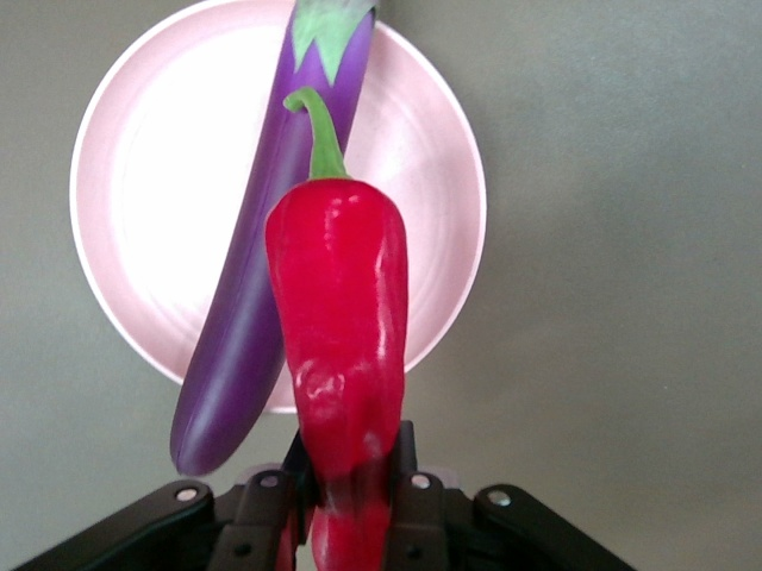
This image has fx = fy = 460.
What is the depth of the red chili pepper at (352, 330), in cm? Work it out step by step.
Actual size: about 3.7 cm
Endpoints: (282, 330), (406, 330)
Apparent size = 406 - 282 = 124 px
Distance = focal length * actual size / apparent size = 460 * 3.7 / 124 = 13.7 cm
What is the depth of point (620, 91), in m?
0.238
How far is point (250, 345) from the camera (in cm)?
19.9
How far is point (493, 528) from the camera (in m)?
0.103
